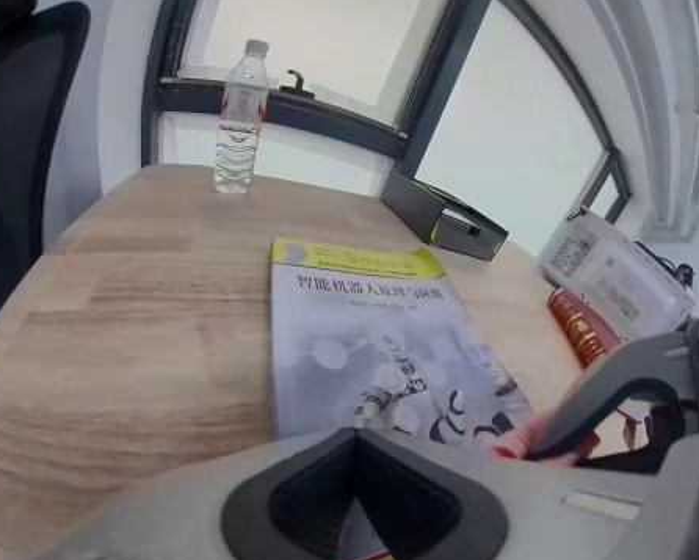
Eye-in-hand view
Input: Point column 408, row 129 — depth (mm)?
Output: 841
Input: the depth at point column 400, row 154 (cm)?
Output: 88.8
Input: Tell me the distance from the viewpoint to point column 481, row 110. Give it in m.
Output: 0.871
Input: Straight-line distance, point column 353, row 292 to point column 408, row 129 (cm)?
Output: 90.1
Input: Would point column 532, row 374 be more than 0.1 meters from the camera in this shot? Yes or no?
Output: Yes.
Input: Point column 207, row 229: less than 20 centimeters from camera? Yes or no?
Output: No.
